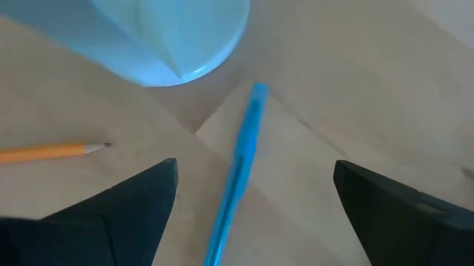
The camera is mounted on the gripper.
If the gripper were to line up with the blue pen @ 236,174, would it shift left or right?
Left.
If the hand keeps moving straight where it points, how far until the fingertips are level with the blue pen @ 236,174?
~2.4 cm.
